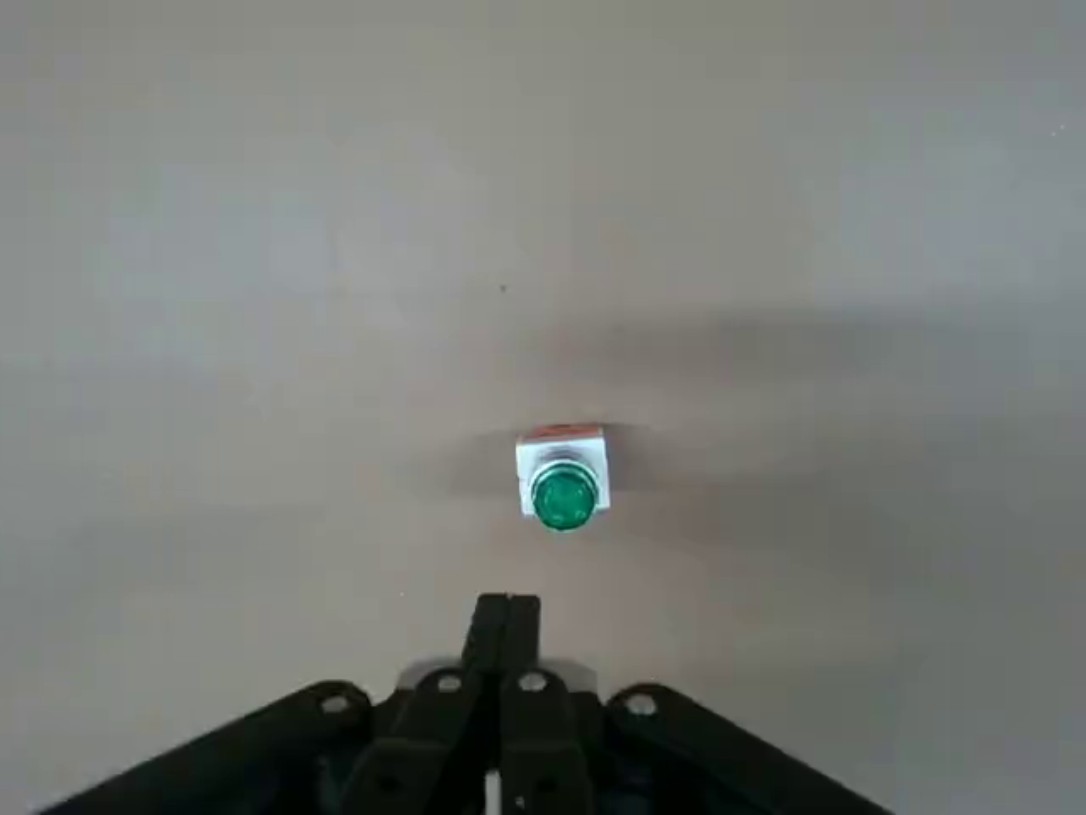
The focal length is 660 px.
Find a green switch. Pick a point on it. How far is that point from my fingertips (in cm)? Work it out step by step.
Where the fingertips would meet: at (511, 630), depth ≈ 15.6 cm
Green switch: at (564, 484), depth ≈ 23.8 cm
Forward = object depth - fingertip depth = 23.8 - 15.6 = 8.2 cm
Right of the fingertips ≈ 1.5 cm
Down from the fingertips ≈ -2.6 cm
Distance = sqrt(forward^2 + right^2 + down^2) = sqrt(8.2^2 + 1.5^2 + (-2.6)^2) = 8.7 cm
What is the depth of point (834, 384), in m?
0.300
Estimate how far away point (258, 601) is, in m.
0.320
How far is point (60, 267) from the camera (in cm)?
29.3
